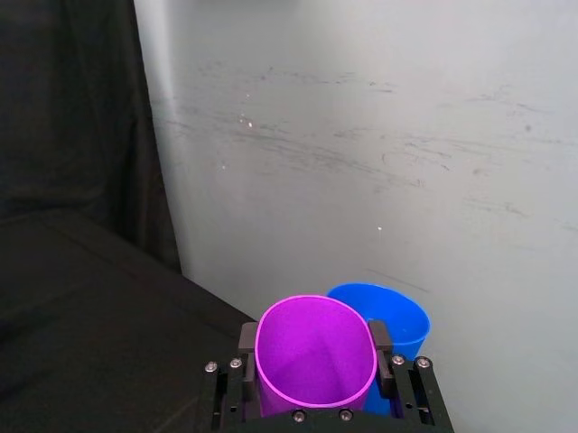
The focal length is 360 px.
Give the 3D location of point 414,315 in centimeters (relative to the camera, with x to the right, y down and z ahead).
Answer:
(10.2, 7.9, 28.6)

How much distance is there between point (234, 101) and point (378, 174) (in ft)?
1.18

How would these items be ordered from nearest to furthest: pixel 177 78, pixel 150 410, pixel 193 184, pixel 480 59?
pixel 150 410 → pixel 480 59 → pixel 177 78 → pixel 193 184

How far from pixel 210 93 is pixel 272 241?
0.36 m

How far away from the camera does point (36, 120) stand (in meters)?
0.66

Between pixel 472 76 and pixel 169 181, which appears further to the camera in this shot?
pixel 169 181

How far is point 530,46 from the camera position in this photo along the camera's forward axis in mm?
437

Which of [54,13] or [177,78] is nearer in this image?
[54,13]

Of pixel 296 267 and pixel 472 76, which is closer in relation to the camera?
pixel 472 76

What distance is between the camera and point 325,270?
75.4 cm

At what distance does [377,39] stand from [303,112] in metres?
0.18

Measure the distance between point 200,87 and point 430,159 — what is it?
54.0cm

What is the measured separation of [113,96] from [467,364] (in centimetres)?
86.7

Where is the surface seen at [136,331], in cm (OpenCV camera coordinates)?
(-18.6, 14.1, 43.4)

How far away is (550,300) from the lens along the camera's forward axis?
51.0cm

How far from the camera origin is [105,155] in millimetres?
764

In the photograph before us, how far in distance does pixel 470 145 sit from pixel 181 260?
0.87m

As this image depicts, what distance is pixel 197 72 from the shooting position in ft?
2.66

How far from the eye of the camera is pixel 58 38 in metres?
0.65

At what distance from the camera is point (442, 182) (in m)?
0.55

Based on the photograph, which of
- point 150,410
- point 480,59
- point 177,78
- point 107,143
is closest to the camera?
point 150,410

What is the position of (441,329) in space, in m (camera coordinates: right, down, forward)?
(0.273, 0.202, 0.633)

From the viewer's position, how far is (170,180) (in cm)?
100.2
